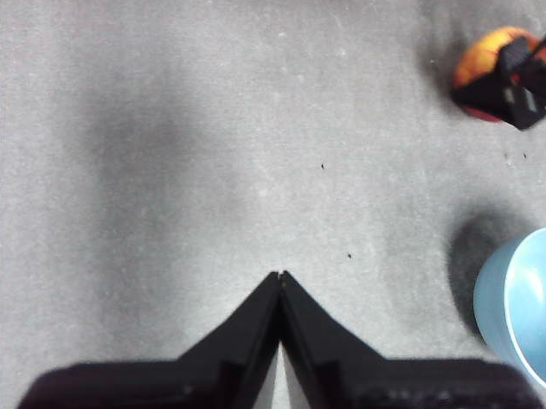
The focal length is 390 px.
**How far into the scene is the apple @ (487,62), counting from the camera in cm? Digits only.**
31.7

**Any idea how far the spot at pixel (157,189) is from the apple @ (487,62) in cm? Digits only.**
27.7

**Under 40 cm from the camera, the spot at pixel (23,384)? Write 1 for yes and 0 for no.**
1

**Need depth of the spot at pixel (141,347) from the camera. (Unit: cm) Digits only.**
24.4

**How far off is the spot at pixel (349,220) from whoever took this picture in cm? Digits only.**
30.7

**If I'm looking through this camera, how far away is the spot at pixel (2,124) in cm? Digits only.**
24.9

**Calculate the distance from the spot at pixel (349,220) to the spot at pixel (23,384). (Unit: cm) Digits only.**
23.4

